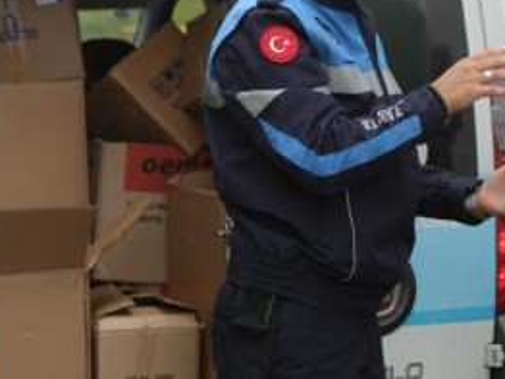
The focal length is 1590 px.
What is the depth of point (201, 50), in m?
4.984
